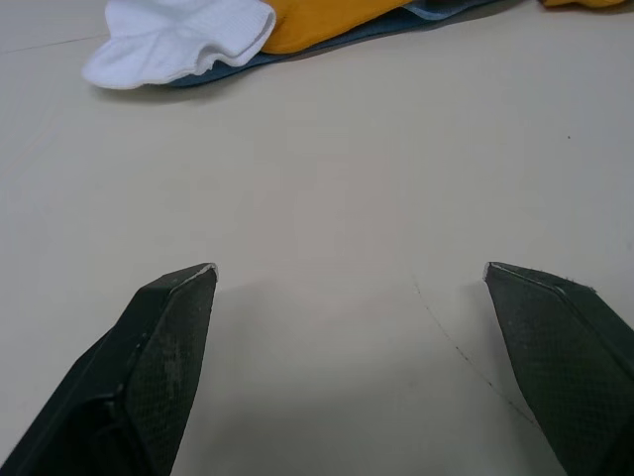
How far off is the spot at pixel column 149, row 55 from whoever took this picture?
I'd say 7.7 inches.

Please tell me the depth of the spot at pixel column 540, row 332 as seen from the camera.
Approximately 3.0 inches.

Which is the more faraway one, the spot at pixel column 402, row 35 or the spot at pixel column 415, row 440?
The spot at pixel column 402, row 35 sits farther back.

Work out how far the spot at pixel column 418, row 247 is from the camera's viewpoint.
The camera is 4.8 inches from the spot at pixel column 418, row 247.

